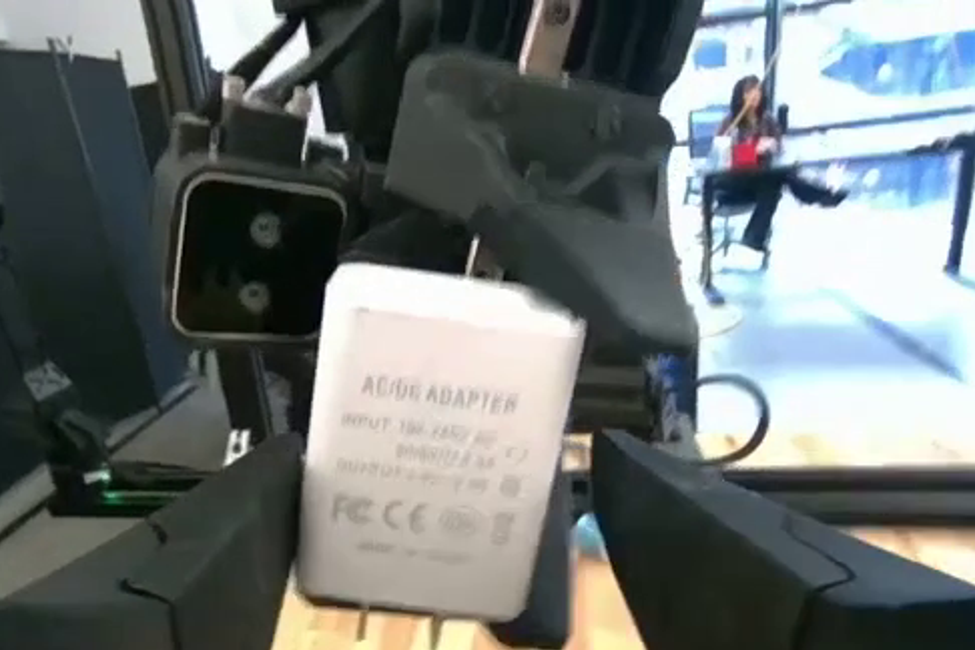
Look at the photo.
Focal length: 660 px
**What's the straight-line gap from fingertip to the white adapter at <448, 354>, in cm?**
About 2.3 cm

